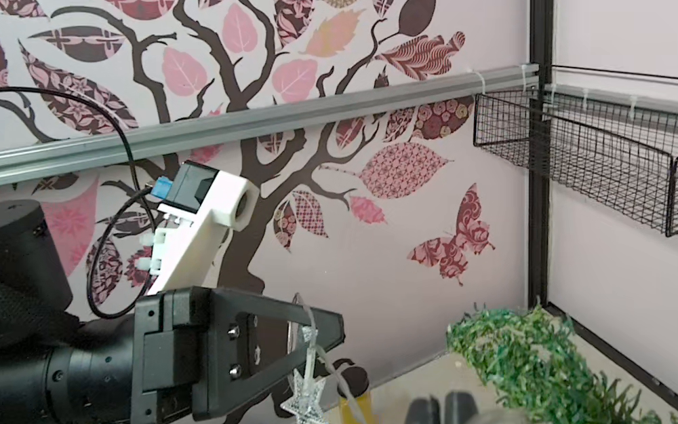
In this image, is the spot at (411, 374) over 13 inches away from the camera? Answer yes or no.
yes
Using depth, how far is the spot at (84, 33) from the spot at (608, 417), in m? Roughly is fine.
Straight line: 0.62 meters.
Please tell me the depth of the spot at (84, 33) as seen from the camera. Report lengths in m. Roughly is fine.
That's 0.58 meters.
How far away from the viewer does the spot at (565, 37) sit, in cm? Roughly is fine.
Looks like 70 centimeters.
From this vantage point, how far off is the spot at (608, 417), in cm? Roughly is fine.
Somewhere near 19 centimeters.
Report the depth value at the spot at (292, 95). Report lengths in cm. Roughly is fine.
Roughly 66 centimeters from the viewpoint.
